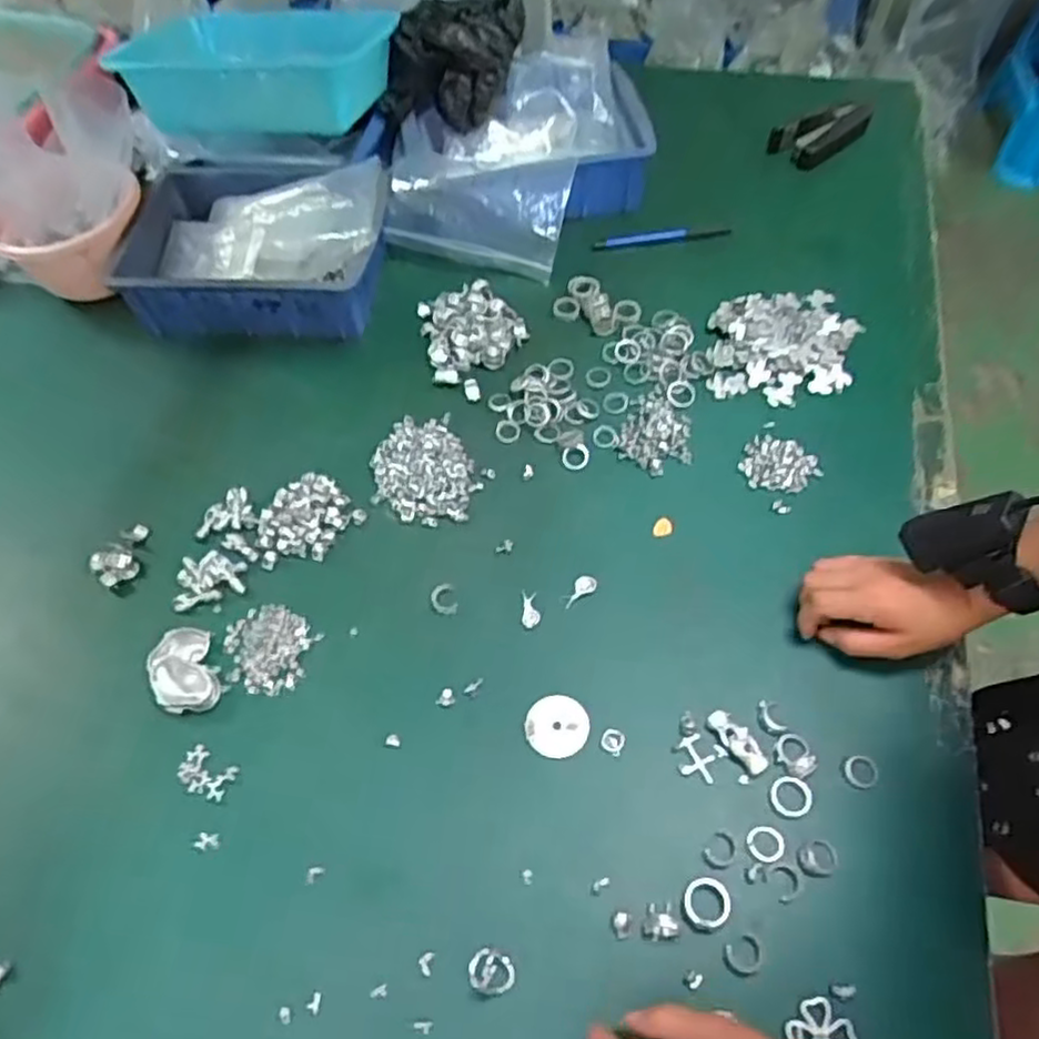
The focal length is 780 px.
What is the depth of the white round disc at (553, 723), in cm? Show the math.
Edge pixels: (523, 727), (590, 727)
Actual size parallel to the image plane ≈ 4.6 cm
Size in pixels = 590 − 523 = 67 px
Depth = focal length × actual size / size in pixels = 780 × 4.6 / 67 = 53.6 cm
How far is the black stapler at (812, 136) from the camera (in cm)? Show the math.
Edge pixels: (766, 152), (872, 113)
Actual size parallel to the image plane ≈ 12.7 cm
Size in pixels = √((872 − 766)² + (152 − 113)²) = 113 px
Depth = focal length × actual size / size in pixels = 780 × 12.7 / 113 = 87.7 cm
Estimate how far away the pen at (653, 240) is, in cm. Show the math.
Edge pixels: (592, 245), (731, 230)
Actual size parallel to the image plane ≈ 14.4 cm
Size in pixels = √((731 − 592)² + (245 − 230)²) = 140 px
Depth = focal length × actual size / size in pixels = 780 × 14.4 / 140 = 80.2 cm
